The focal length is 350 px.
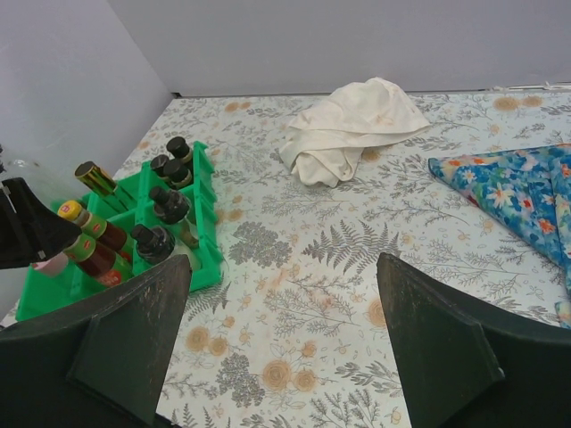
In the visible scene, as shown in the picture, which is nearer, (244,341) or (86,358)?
(86,358)

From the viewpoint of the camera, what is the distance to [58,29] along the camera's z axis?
0.770m

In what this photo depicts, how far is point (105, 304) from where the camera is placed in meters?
0.089

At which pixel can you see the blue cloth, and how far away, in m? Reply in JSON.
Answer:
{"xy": [526, 191], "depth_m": 0.499}

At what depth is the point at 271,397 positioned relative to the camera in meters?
0.467

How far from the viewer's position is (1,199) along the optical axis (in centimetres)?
35.7

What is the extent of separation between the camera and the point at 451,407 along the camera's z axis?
3.29 inches

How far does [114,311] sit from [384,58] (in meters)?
0.764

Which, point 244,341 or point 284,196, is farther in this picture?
point 284,196

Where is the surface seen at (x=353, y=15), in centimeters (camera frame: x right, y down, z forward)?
(13.1, -38.9, 66.8)

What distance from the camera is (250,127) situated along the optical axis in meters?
0.827

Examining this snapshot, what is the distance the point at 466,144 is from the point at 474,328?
2.017 ft

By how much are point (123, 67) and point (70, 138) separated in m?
0.246

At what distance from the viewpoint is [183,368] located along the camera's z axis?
0.529 m

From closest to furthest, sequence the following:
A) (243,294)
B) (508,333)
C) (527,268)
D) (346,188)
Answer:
(508,333), (527,268), (243,294), (346,188)

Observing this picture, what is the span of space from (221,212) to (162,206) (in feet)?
0.477

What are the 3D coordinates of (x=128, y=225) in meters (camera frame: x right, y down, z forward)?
(-0.298, 0.014, 0.659)

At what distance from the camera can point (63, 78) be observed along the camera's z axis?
0.796 m
